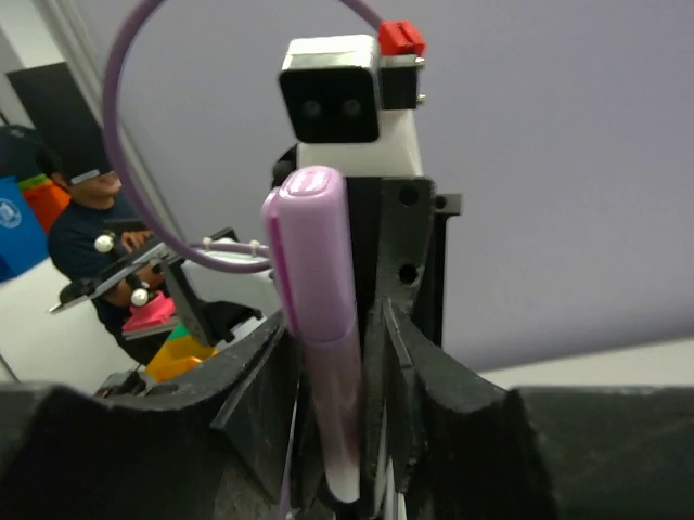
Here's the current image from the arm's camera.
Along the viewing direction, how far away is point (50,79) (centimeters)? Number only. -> 69.2
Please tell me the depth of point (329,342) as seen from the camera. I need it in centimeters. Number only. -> 10.9
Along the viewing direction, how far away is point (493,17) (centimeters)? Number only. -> 55.9
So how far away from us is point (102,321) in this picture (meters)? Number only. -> 1.394
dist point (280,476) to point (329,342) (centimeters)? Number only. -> 4.0
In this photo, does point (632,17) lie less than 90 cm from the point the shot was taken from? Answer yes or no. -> Yes.
